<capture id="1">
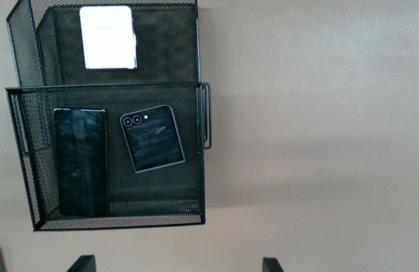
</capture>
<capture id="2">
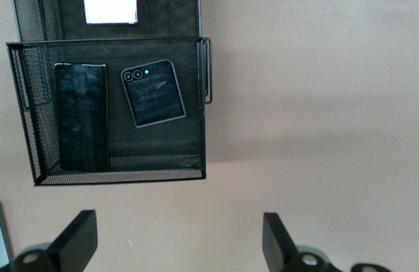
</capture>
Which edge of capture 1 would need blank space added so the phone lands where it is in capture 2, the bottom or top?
Bottom.

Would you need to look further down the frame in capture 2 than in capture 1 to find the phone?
No.

